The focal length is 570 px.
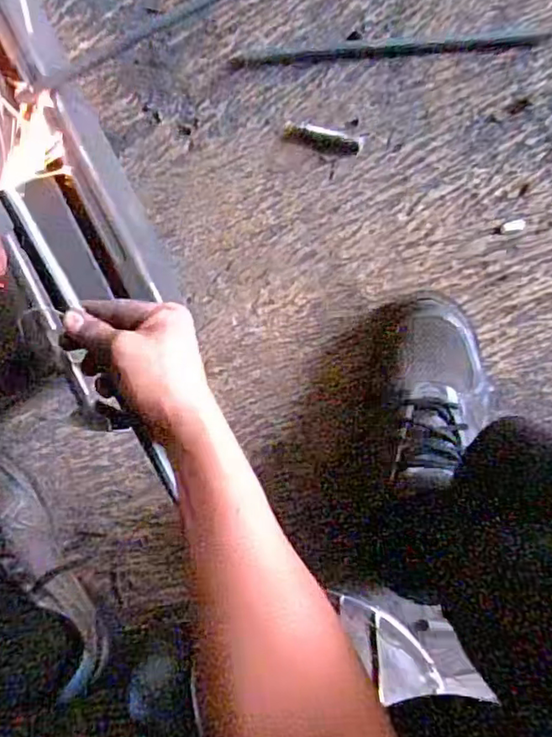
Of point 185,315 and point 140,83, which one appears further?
point 140,83

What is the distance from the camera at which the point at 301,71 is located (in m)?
0.544

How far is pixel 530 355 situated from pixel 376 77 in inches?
11.96

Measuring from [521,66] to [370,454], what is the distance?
38.2 cm

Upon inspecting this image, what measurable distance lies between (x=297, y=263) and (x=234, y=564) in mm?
329

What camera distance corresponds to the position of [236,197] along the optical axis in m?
0.562

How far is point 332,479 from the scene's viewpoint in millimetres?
556

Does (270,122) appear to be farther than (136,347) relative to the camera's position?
Yes

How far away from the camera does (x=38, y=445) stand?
61.0 cm

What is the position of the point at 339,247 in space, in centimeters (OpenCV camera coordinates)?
(6.3, -11.9, 56.2)

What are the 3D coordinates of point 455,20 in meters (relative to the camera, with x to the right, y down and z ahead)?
(0.165, -0.319, 0.522)

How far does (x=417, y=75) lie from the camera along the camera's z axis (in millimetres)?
531

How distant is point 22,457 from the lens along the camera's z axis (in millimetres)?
607

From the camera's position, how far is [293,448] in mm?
577

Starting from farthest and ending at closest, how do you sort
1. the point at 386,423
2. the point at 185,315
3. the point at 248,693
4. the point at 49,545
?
the point at 49,545, the point at 386,423, the point at 185,315, the point at 248,693

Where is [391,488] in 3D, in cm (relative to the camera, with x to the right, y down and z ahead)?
(10.1, 10.6, 51.0)

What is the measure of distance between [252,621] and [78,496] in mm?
363

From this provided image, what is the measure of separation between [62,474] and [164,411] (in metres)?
0.306

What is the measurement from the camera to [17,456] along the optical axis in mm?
605

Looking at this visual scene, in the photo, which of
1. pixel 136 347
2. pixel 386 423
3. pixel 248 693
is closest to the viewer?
pixel 248 693

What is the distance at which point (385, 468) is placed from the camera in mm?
516

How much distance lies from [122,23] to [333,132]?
236 millimetres
